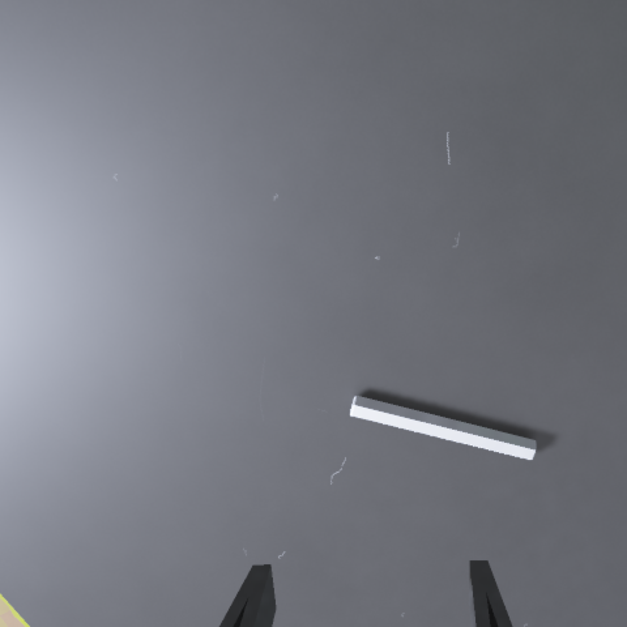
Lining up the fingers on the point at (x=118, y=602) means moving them 4.0 inches left and 4.2 inches down.
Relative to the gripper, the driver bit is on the right.
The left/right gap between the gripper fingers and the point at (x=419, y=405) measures 0.4 inches right.
